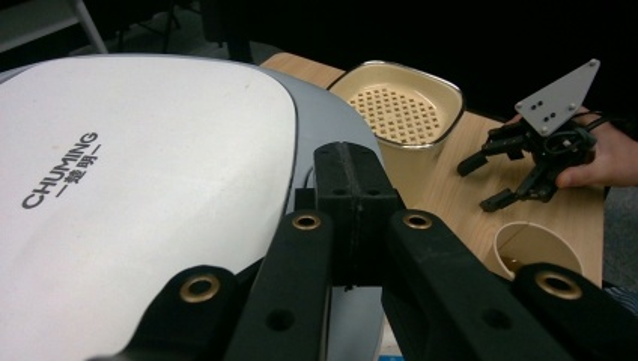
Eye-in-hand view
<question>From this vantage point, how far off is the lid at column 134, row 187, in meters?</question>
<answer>Somewhere near 0.115 m.</answer>
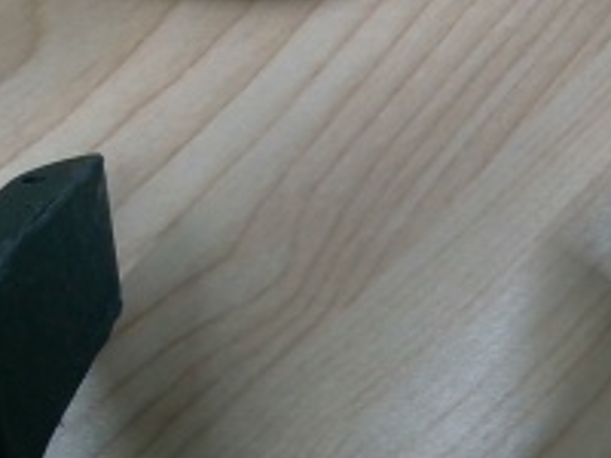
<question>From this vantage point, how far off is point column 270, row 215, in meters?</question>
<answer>Somewhere near 0.108 m.</answer>
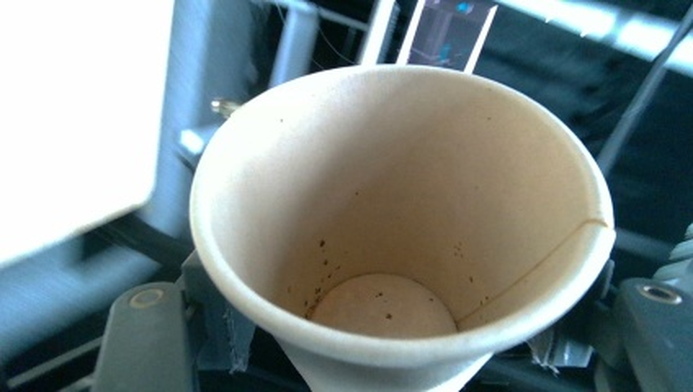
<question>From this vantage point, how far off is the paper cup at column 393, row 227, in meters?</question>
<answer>Somewhere near 0.142 m.</answer>
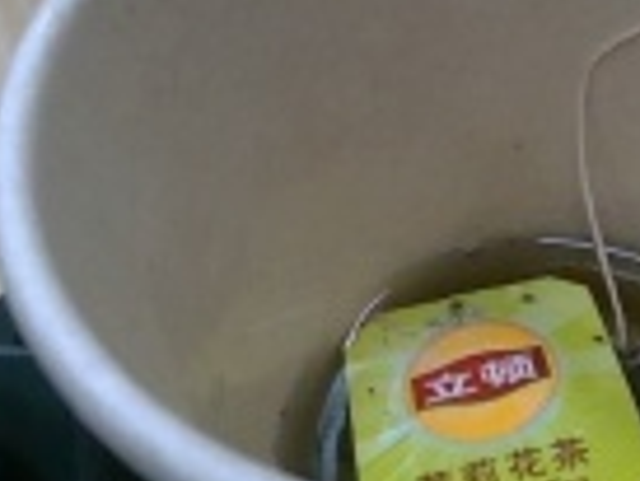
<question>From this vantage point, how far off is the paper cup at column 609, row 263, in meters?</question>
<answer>Somewhere near 0.135 m.</answer>
